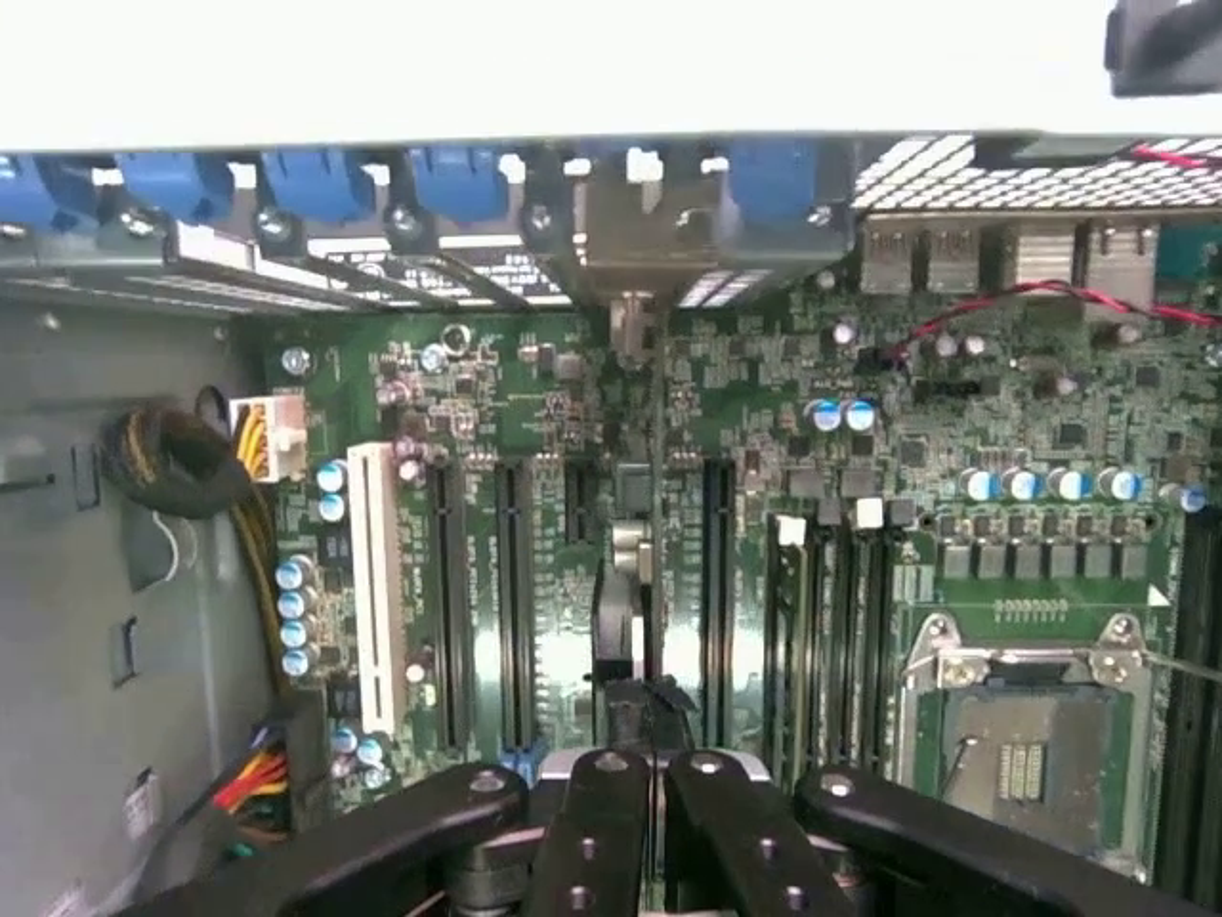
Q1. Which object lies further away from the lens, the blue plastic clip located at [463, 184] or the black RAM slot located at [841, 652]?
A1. The black RAM slot

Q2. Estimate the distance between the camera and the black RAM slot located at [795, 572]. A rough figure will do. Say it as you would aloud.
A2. Twenty-three centimetres

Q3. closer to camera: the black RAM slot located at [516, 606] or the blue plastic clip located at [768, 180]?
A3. The blue plastic clip

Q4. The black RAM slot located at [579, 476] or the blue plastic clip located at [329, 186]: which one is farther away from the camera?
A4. The black RAM slot

